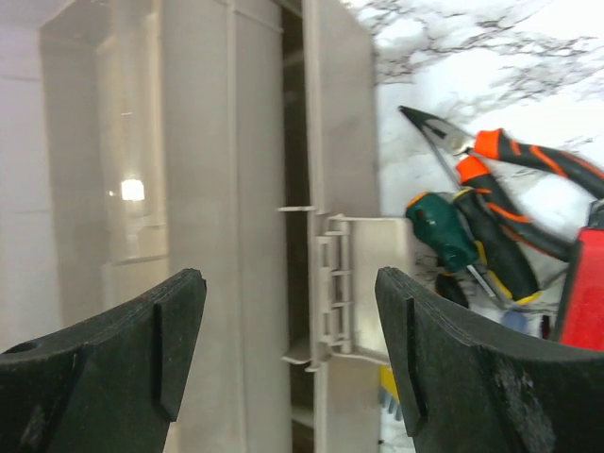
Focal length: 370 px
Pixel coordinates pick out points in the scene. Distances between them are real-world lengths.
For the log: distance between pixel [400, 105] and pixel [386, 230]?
13.8cm

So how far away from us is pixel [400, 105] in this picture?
30.0cm

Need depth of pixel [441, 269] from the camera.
28.9cm

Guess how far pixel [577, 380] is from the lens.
4.5cm

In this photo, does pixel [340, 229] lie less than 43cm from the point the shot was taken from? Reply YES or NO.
YES

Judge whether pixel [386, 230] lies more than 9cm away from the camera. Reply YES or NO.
YES

